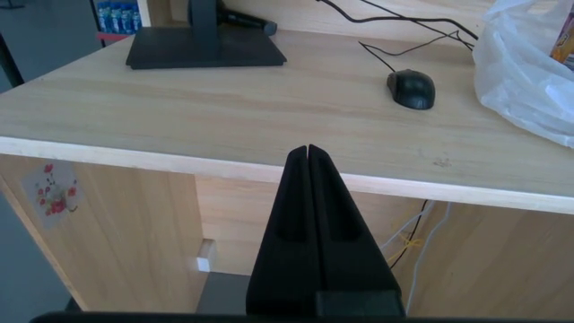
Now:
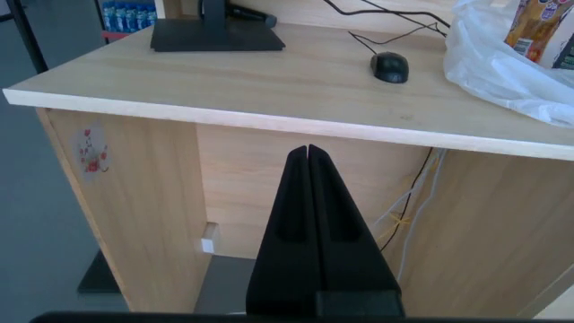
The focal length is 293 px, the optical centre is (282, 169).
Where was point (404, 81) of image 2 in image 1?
[430, 107]
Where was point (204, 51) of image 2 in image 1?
[191, 67]
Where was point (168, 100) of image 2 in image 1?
[138, 138]
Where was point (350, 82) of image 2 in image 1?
[365, 108]
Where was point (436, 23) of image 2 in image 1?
[457, 31]
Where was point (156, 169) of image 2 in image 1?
[141, 195]
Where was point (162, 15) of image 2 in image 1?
[147, 23]
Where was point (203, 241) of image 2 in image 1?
[198, 260]
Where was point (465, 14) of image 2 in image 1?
[499, 23]
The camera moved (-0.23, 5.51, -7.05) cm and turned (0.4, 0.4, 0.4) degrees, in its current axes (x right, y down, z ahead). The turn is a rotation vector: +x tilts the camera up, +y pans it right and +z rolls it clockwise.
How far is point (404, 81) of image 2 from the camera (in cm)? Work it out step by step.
Match in image 1: (430, 107)
Lens distortion: small
With the camera's turn undone = (430, 107) rotated by (-0.4, -0.4, -0.4) degrees = (427, 108)
Disparity in y = 108 - 81 = 27 px
Pixels from centre = 108 - 169 = -61 px
Depth = (focal length * move down - pixels from centre * move ahead) / disparity = (293 * 5.51 - (-61) * (-7.05)) / 27 = (1614.43 - 430.05) / 27 = 1184.38 / 27 = 43.9 cm
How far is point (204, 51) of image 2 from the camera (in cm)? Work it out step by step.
Match in image 1: (191, 67)
Lens distortion: small
With the camera's turn undone = (191, 67) rotated by (-0.4, -0.4, -0.4) degrees = (188, 70)
Disparity in y = 70 - 51 = 19 px
Pixels from centre = 70 - 169 = -99 px
Depth = (focal length * move down - pixels from centre * move ahead) / disparity = (293 * 5.51 - (-99) * (-7.05)) / 19 = (1614.43 - 697.95) / 19 = 916.48 / 19 = 48.2 cm
